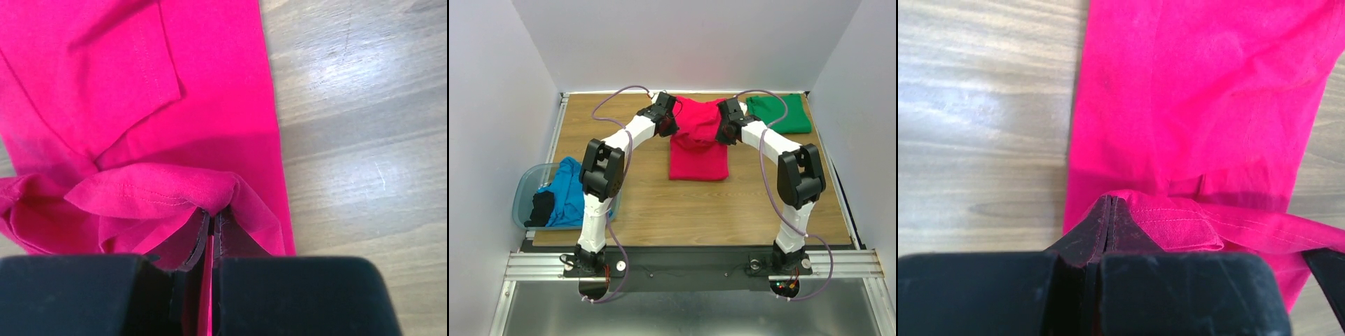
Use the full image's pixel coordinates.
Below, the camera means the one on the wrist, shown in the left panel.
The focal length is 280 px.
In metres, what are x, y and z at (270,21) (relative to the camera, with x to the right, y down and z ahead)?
(0.030, -0.097, 0.180)

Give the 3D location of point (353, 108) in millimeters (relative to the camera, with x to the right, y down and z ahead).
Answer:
(86, -41, 184)

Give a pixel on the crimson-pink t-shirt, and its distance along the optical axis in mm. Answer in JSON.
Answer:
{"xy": [139, 84], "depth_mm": 201}

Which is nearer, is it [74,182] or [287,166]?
[287,166]

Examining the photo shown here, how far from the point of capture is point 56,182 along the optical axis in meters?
0.232

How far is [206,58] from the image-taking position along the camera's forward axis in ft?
0.625

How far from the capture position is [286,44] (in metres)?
0.181

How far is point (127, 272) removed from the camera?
33 millimetres

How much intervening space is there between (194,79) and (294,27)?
0.245ft

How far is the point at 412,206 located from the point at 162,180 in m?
0.172

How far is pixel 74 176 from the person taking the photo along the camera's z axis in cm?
22.6

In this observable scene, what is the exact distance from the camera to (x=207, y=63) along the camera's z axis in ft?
0.627

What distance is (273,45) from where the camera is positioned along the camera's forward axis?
0.183 metres

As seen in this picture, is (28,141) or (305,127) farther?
(28,141)

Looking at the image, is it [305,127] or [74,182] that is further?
[74,182]

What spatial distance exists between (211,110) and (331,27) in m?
0.094

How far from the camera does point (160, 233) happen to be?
0.615 feet
